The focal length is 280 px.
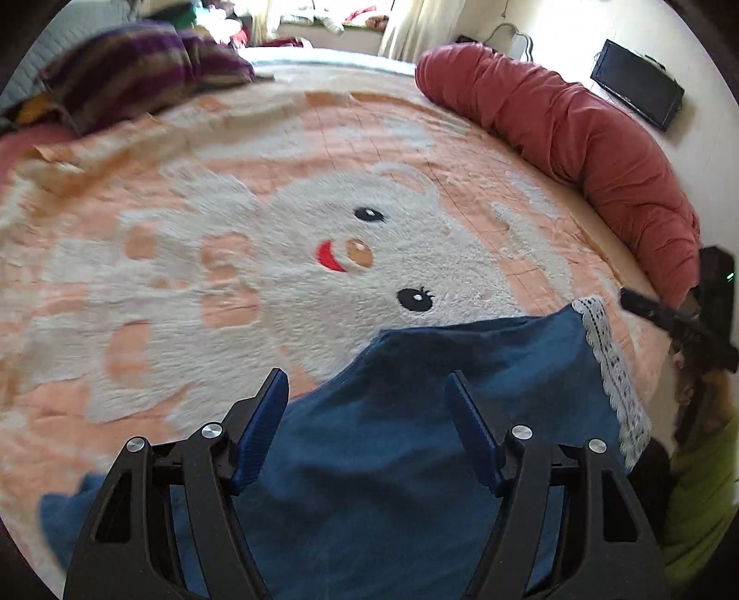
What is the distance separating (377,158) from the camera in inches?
14.90

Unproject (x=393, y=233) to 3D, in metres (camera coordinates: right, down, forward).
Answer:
(0.028, -0.072, 0.283)

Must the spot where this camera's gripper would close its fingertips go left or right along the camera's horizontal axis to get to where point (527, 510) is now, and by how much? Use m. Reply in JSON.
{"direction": "right", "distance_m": 0.036}

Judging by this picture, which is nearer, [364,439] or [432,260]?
[364,439]

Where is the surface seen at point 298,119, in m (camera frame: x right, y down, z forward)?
(-0.118, -0.320, 0.408)

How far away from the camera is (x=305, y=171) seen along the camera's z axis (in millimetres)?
321

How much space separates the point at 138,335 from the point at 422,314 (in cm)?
22.9

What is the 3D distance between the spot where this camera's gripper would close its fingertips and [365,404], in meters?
0.040

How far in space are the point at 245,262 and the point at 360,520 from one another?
212 millimetres

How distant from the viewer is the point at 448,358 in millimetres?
190

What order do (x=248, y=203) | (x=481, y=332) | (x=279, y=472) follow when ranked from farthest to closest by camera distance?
(x=248, y=203), (x=481, y=332), (x=279, y=472)

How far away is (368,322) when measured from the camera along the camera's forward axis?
8.46 inches

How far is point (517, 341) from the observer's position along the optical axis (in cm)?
21.6

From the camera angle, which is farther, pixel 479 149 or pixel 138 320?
pixel 479 149

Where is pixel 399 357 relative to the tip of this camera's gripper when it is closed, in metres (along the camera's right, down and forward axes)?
(0.022, 0.000, 0.052)

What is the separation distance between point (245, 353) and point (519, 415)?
20.1 cm

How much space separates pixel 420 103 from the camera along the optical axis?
23.35 inches

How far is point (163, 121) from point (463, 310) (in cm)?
51.2

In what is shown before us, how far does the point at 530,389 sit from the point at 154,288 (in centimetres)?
31.8

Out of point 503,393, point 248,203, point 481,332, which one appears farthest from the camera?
point 248,203

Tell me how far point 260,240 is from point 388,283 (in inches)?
4.87

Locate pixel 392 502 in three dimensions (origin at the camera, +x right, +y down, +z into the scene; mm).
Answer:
(15, 114, 134)

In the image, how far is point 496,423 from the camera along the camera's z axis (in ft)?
0.254

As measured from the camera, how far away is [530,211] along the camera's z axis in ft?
1.328

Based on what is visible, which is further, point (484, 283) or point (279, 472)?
point (484, 283)

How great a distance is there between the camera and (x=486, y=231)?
1.095ft

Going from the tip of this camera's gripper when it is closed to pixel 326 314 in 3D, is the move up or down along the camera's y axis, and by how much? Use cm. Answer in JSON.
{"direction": "up", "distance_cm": 2.7}
